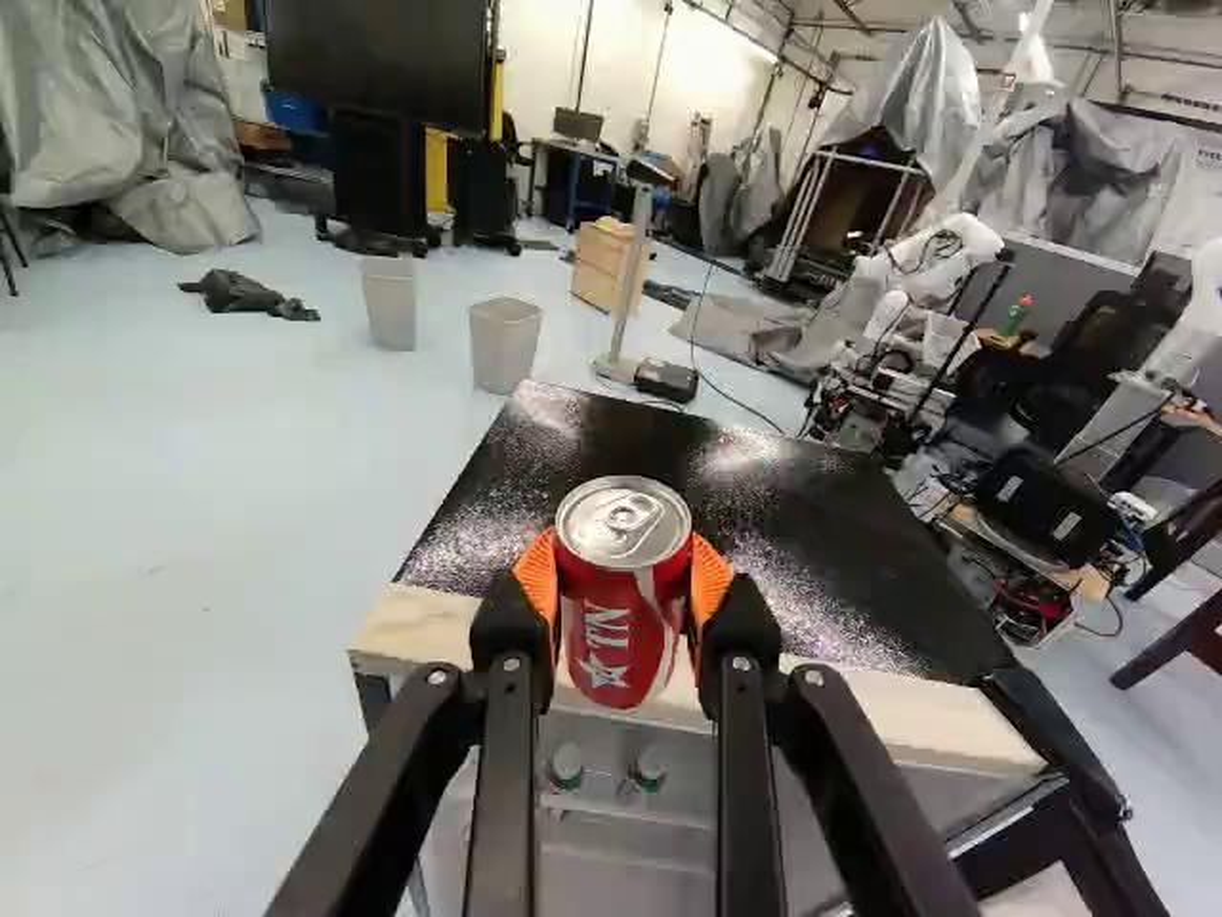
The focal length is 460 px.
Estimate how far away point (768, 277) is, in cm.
569.6
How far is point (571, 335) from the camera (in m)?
3.046
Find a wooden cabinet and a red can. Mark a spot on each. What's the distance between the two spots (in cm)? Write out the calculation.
Wooden cabinet: pixel (606, 262), depth ≈ 339.0 cm
Red can: pixel (623, 621), depth ≈ 19.2 cm
Difference in the image plane ≈ 167.6 cm
Depth difference = 339.0 − 19.2 = 319.8 cm
Total distance = √(difference in the image plane² + depth difference²) = √(167.6² + 319.8²) = 361.1 cm
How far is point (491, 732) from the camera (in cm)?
10.8
